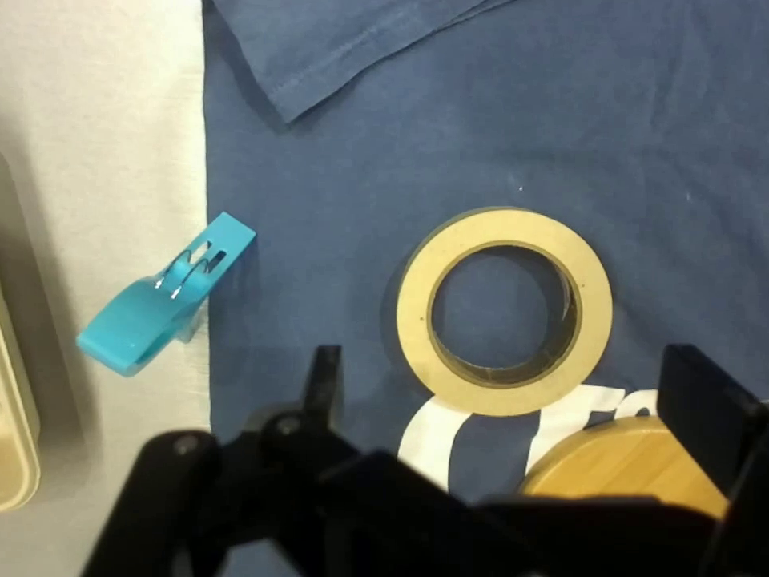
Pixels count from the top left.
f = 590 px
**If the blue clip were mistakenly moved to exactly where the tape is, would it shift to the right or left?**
right

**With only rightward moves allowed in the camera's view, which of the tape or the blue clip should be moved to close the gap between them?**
the blue clip

